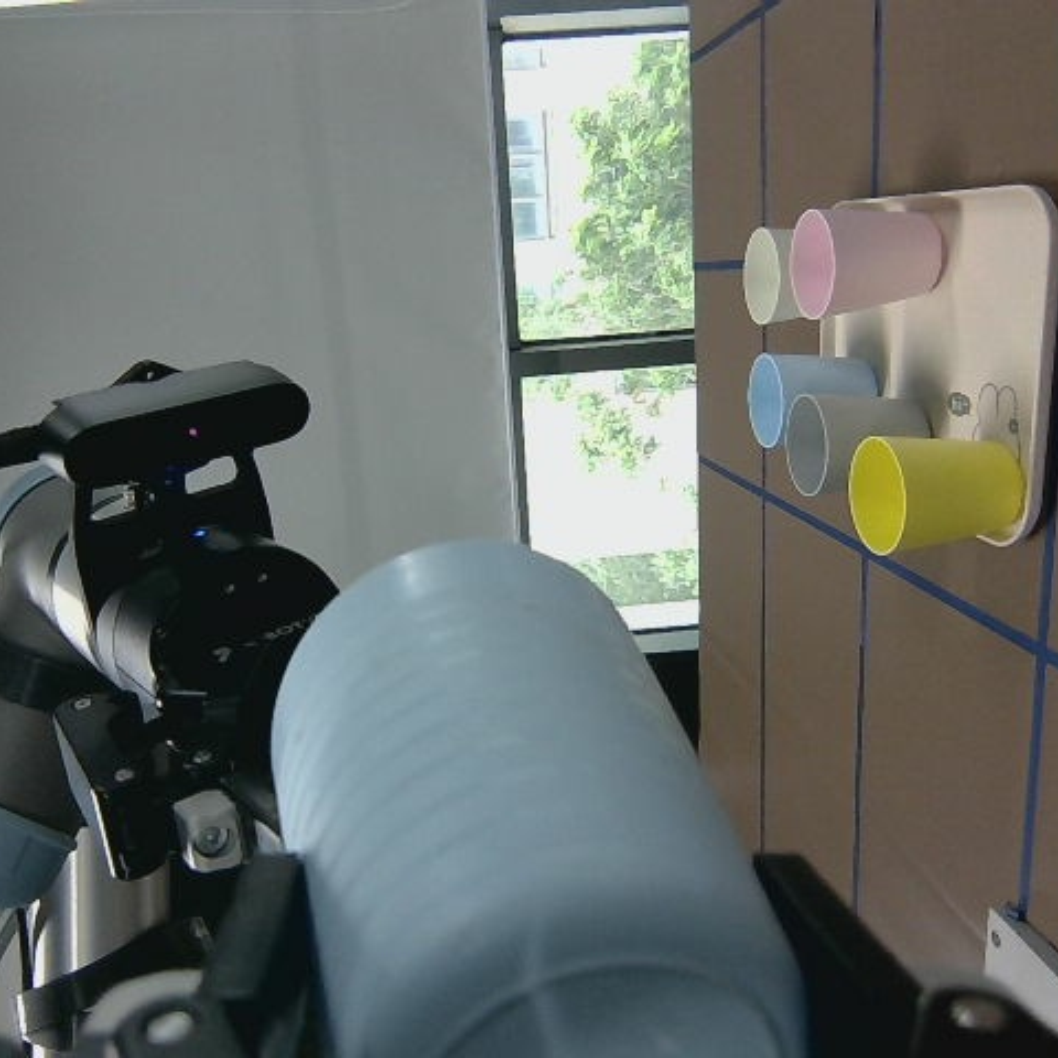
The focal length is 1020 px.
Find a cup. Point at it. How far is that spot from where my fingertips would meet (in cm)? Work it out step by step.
Where the fingertips would meet: at (529, 905), depth ≈ 16.0 cm
Cup: at (920, 490), depth ≈ 61.6 cm
Forward = object depth - fingertip depth = 61.6 - 16.0 = 45.6 cm
Right of the fingertips ≈ 26.7 cm
Down from the fingertips ≈ -7.9 cm
Total distance = √(forward² + right² + down²) = √(45.6² + 26.7² + (-7.9)²) = 53.4 cm
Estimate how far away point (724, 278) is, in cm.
117.2
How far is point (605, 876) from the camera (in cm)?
10.7
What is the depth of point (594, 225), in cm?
220.1
